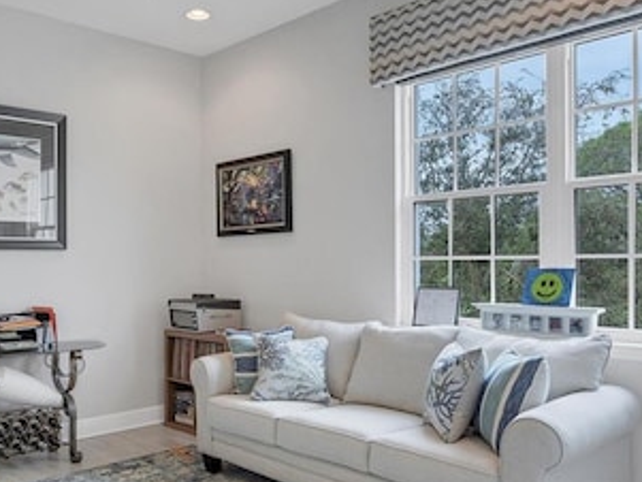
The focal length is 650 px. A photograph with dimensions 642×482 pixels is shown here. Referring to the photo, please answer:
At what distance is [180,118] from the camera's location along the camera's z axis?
196 inches

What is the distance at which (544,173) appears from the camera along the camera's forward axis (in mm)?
3376

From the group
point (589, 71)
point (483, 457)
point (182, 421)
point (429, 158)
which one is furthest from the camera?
point (182, 421)

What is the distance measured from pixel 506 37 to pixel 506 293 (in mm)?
1266

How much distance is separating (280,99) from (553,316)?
2362 millimetres

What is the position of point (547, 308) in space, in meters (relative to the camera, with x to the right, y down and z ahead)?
(1.03, 0.32, 3.16)

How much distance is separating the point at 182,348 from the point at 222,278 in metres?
0.65

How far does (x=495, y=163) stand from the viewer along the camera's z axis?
11.8 feet

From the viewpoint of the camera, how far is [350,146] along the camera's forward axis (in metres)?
4.15

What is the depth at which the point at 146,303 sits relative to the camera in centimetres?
470

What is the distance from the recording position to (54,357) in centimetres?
375

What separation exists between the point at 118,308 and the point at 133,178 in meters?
0.95

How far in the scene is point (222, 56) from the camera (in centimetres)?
499

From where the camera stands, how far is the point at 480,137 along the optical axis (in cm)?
367

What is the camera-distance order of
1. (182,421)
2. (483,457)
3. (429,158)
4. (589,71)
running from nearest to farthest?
(483,457) < (589,71) < (429,158) < (182,421)

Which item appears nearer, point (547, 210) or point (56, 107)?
point (547, 210)

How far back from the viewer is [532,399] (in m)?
2.53

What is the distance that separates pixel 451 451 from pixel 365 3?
2.71 meters

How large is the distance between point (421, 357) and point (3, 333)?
93.7 inches

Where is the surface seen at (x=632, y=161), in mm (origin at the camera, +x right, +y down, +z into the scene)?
(1367, -350, 3122)

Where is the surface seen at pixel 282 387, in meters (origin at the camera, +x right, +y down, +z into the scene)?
(-0.21, 0.77, 3.39)

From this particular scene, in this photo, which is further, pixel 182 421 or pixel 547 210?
pixel 182 421
